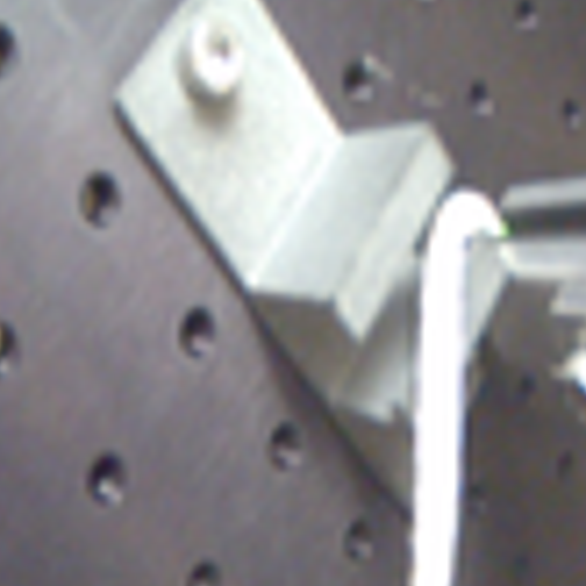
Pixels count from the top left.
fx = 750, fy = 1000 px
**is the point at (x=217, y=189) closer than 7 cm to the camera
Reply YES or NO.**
NO

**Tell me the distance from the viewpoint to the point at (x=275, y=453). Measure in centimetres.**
14.5 cm, roughly.

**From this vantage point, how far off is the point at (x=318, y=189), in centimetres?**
The depth is 13.4 cm.

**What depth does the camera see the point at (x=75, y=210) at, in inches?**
Its depth is about 4.6 in.

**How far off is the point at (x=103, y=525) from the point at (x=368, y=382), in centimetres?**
It comes to 5.1 cm.

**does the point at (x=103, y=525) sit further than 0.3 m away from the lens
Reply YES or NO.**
NO

